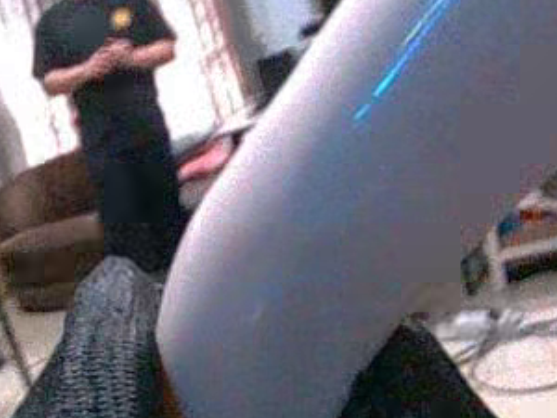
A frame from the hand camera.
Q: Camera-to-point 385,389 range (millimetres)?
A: 71
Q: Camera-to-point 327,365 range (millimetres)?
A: 70
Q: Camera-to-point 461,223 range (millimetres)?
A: 69
